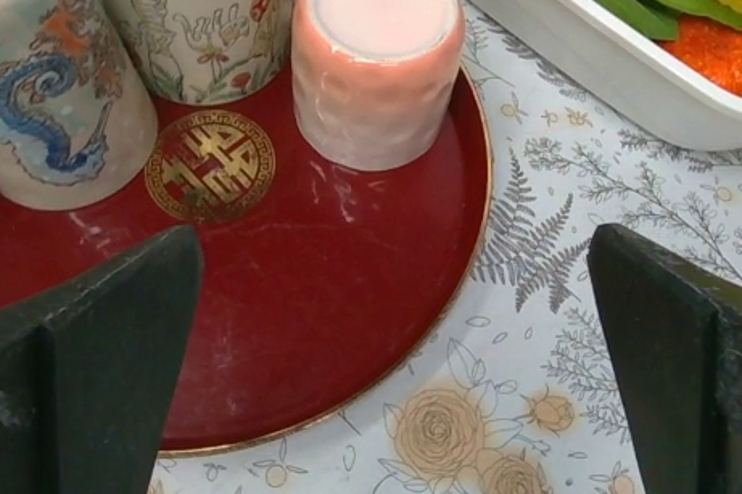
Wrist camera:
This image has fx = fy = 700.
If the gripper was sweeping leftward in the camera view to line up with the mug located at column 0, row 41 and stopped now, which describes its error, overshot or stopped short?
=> stopped short
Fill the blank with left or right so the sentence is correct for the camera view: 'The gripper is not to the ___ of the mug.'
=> left
